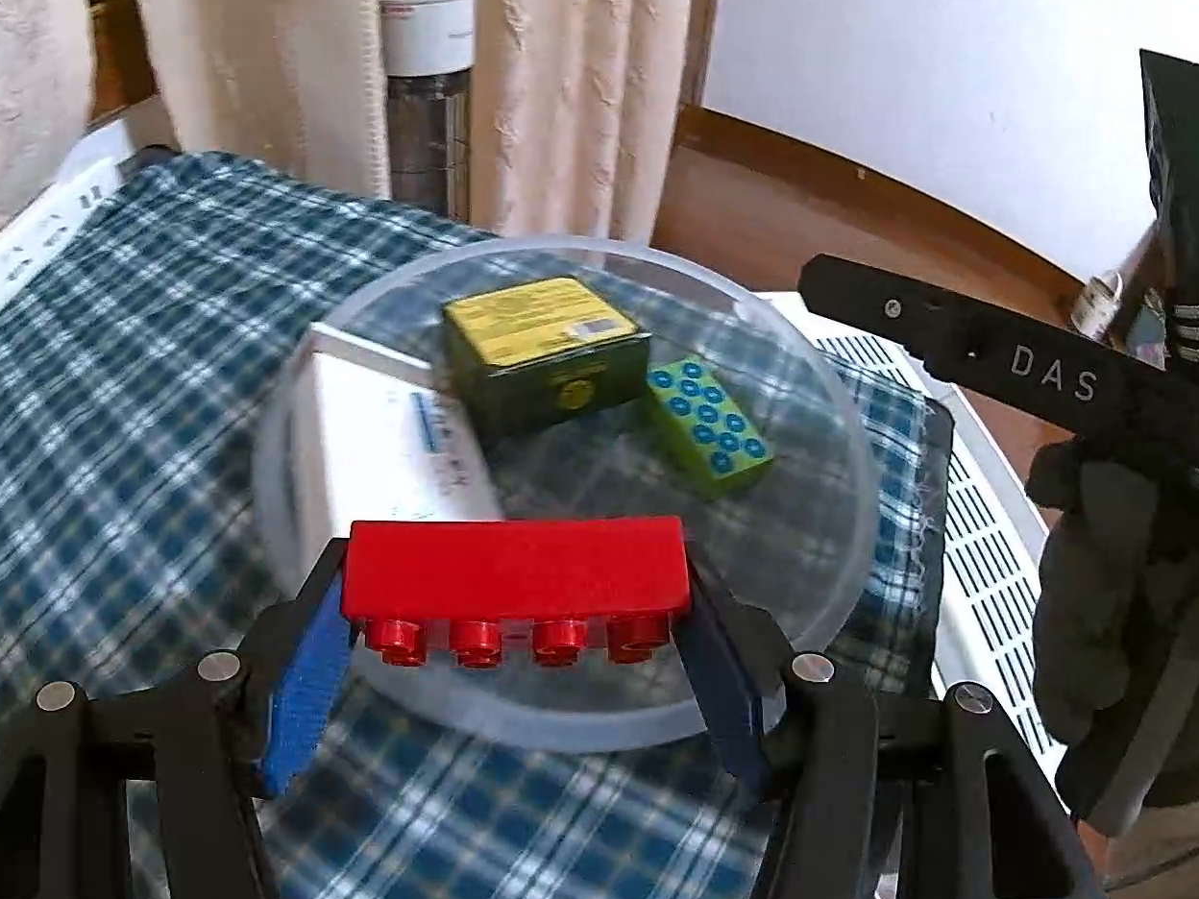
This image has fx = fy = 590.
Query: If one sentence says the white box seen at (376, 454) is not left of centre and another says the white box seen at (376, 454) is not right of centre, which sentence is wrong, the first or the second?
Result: The first.
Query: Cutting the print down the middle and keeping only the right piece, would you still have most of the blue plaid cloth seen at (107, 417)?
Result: No.
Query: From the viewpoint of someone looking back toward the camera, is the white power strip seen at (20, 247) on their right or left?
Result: Right.
